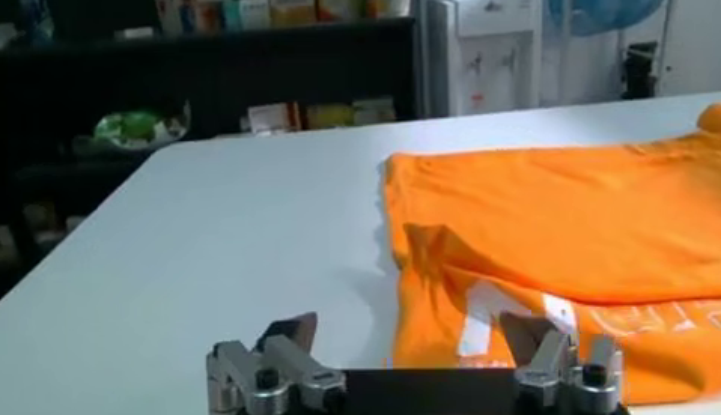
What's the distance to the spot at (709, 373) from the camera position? about 0.207 m
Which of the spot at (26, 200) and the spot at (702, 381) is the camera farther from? the spot at (26, 200)
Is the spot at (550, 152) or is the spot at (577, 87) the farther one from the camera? the spot at (577, 87)
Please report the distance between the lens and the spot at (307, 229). about 0.391 m
